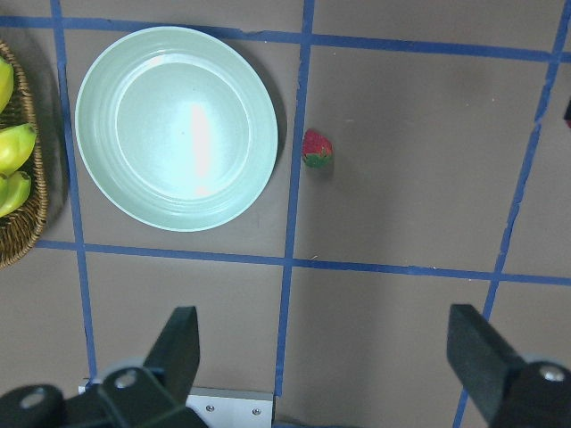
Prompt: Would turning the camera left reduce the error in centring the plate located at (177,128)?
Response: Yes.

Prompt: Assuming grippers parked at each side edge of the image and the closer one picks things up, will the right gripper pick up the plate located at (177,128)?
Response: No.

